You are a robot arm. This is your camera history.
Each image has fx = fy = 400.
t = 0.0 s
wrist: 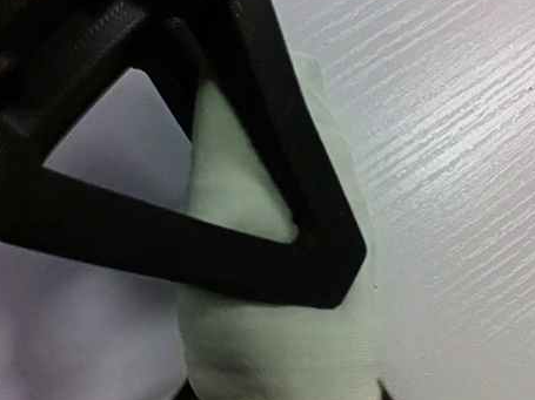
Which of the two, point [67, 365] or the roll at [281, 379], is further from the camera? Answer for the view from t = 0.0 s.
point [67, 365]

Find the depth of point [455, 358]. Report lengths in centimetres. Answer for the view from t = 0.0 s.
9.2

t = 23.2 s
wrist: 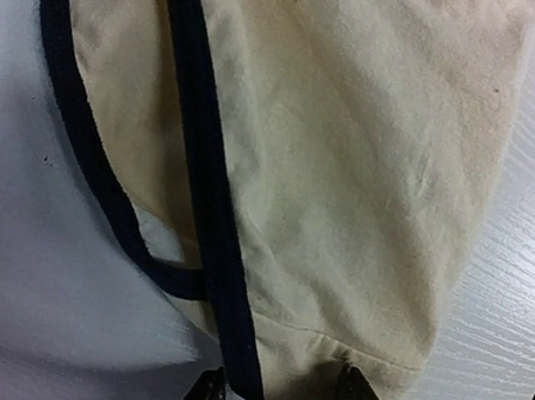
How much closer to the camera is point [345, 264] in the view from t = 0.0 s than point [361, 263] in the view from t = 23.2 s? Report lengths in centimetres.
2.1

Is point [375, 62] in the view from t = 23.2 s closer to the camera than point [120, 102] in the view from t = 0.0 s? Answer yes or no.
Yes

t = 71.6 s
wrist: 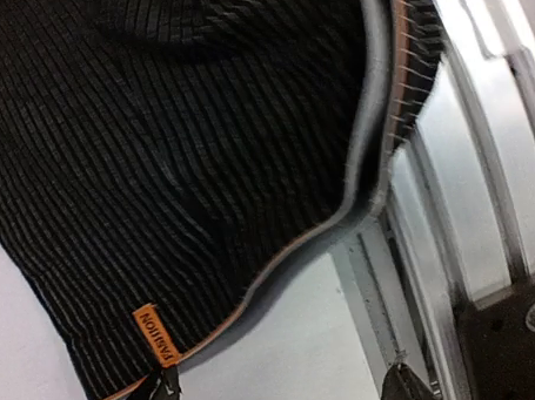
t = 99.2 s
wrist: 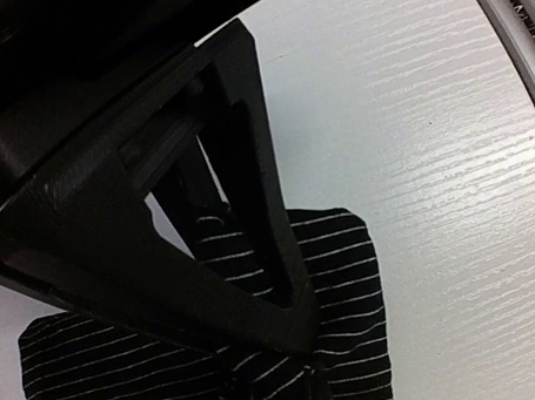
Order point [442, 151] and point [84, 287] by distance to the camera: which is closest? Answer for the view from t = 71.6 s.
point [442, 151]

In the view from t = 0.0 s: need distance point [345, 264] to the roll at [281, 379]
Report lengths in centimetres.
2.6

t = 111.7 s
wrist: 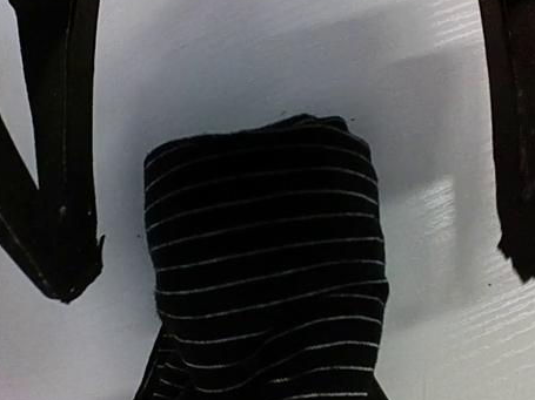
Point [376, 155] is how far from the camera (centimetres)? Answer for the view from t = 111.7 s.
11.8

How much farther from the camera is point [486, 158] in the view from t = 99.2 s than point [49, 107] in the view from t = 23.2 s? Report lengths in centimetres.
3.2

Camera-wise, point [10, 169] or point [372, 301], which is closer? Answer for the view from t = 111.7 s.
point [10, 169]

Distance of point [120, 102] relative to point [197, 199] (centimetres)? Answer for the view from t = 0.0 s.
7.0

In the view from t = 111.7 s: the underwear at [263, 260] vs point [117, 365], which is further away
point [117, 365]

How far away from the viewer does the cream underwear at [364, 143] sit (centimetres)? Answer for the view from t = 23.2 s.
9.7

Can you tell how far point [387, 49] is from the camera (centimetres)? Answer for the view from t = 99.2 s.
13.4

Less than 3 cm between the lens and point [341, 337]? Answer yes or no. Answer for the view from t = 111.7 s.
No

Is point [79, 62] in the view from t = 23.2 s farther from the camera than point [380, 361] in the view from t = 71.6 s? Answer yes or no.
No

